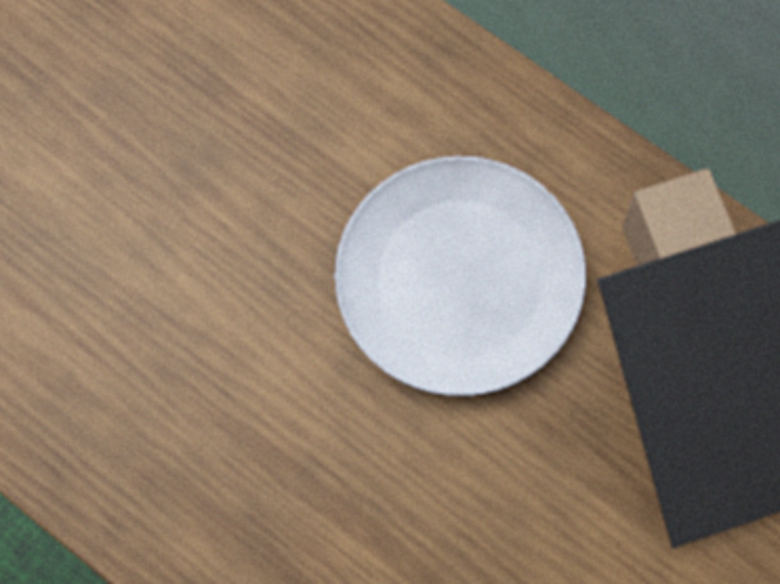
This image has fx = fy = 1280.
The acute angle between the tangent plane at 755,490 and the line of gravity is 63 deg.
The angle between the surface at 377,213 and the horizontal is 27 deg.
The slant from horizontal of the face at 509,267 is 0 deg.
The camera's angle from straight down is 17 deg.
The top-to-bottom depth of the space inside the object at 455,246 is 1.5 cm.
